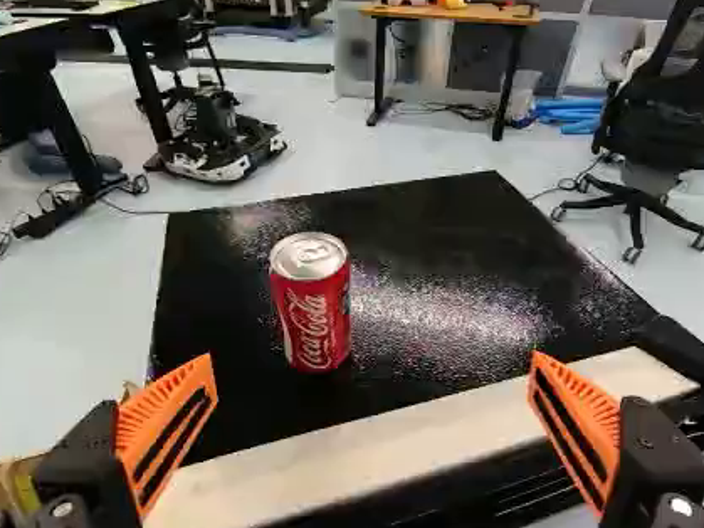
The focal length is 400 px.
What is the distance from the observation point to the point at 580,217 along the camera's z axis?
1.974 m

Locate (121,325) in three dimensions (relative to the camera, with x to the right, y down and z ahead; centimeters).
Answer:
(-80.8, 21.8, 143.7)

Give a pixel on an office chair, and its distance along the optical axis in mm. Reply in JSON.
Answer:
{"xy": [696, 78], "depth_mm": 1379}

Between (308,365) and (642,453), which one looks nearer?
(642,453)

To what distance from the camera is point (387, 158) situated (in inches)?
96.82

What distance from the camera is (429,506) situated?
0.256 metres

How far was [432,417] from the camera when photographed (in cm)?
29.5

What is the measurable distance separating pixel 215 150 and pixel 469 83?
194.0 cm

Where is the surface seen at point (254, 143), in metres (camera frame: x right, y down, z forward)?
(-0.536, -0.664, 2.278)

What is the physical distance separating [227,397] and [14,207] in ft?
7.787

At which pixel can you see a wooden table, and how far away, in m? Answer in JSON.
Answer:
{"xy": [452, 10], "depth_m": 2.374}

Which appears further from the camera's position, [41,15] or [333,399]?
[41,15]

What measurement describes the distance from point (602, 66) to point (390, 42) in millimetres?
1642

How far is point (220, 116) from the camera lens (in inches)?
85.61

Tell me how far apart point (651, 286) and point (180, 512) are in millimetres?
1874

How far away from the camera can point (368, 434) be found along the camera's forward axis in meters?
0.286

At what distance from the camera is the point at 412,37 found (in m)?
2.935

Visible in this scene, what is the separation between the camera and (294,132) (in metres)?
2.772

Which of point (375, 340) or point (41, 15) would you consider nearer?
point (375, 340)
